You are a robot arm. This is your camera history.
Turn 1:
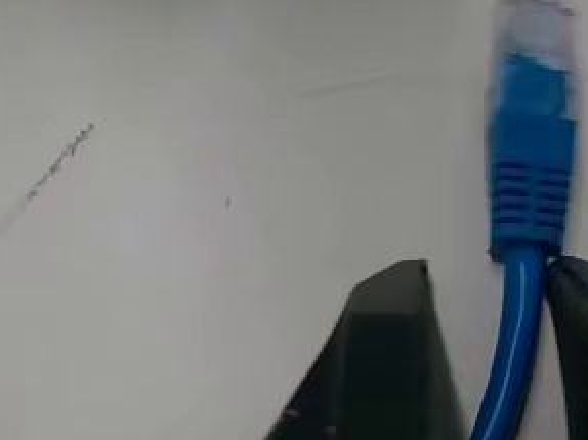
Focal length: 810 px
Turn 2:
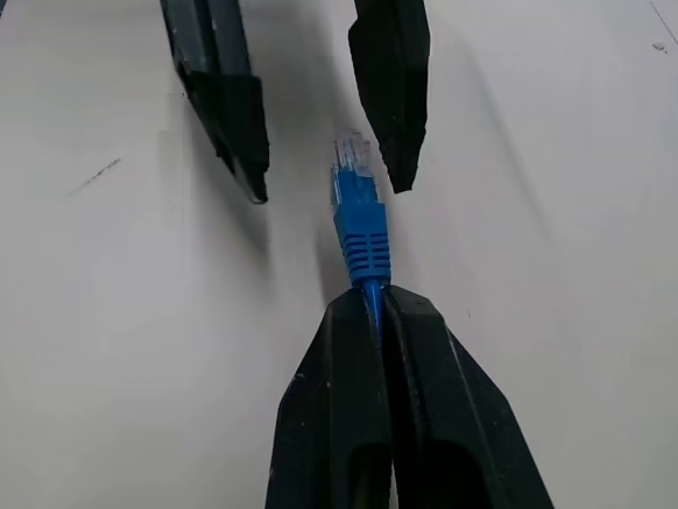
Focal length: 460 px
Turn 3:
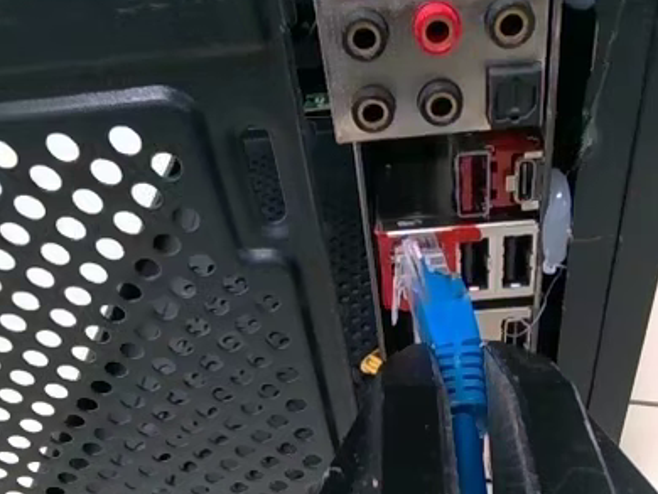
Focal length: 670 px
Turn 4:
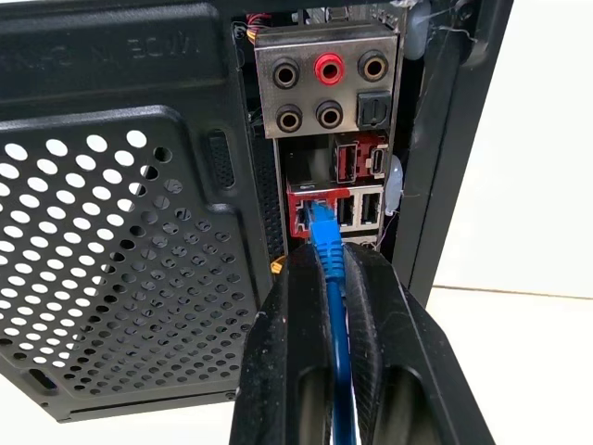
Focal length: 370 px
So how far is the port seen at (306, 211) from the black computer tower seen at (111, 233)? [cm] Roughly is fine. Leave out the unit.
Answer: 6
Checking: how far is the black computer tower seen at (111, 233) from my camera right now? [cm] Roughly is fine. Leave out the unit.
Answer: 12
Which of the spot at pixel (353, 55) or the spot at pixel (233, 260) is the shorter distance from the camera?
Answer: spot at pixel (353, 55)
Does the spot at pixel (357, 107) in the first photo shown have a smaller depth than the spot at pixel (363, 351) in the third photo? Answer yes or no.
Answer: yes
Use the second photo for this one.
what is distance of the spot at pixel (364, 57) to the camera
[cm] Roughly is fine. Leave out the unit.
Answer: 14
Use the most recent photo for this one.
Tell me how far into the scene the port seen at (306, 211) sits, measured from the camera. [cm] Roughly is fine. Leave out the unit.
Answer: 12
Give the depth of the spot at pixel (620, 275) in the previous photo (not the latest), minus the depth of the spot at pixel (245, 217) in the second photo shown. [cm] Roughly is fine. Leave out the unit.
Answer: -3
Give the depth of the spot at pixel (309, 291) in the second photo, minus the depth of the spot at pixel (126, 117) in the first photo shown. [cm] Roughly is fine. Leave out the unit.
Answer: 3
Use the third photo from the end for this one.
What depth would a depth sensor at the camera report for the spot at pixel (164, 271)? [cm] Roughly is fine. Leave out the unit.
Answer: 14
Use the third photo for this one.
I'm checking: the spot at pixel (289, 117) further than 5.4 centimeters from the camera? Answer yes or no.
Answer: yes
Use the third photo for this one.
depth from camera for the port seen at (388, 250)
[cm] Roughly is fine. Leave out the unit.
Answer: 13
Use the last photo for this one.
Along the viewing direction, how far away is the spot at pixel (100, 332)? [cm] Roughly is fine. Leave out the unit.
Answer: 15
